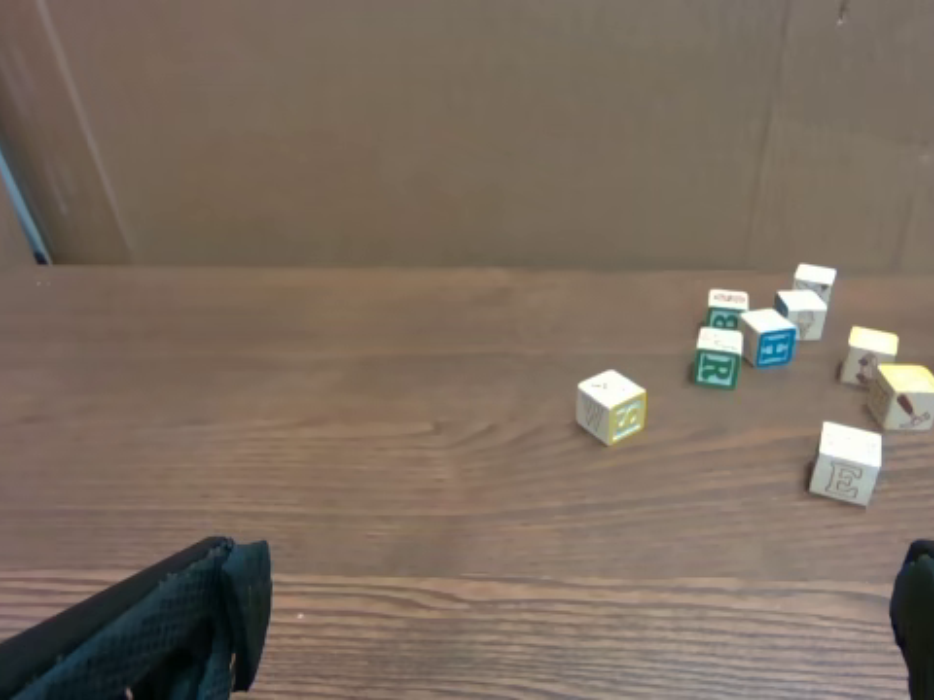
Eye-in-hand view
Input: To crop away whatever lies beyond the cream cube at (872,343), on the side opposite the white printed cube at (608,395), which edge of the image would you trim, right or left?
[A] left [B] right
Output: [B]
Input: Was the camera aimed too far left to have the cream cube at (872,343) centred?
[A] yes [B] no
Output: [A]
